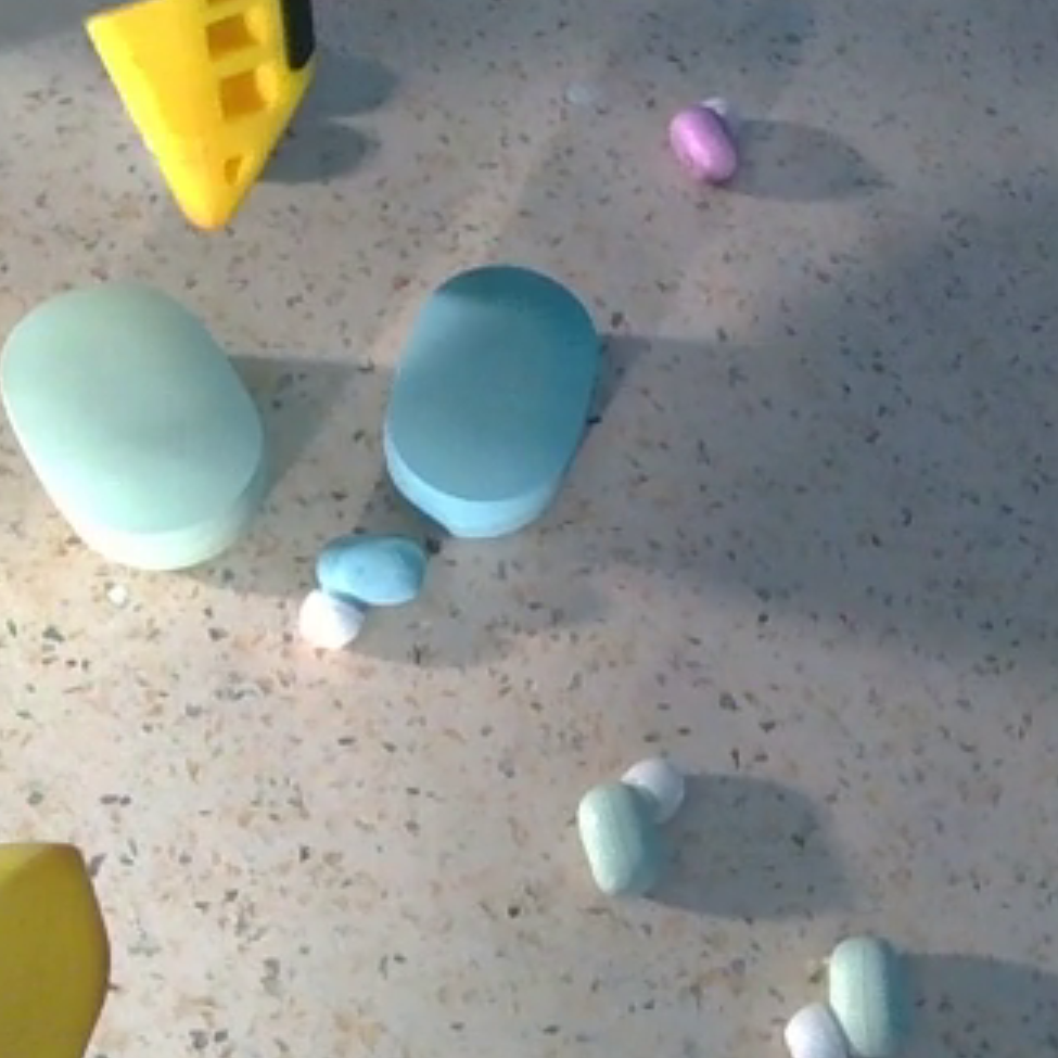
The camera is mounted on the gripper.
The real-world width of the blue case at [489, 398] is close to 0.041 m.
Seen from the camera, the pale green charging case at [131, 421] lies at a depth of 0.244 m.
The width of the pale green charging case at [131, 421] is 0.042 m.
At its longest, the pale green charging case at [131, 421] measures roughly 0.061 m.
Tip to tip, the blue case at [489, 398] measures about 0.061 m.
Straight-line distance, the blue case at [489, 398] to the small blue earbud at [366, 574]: 0.043 m.
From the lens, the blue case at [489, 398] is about 0.263 m away.
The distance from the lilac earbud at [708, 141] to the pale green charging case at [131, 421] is 0.158 m.
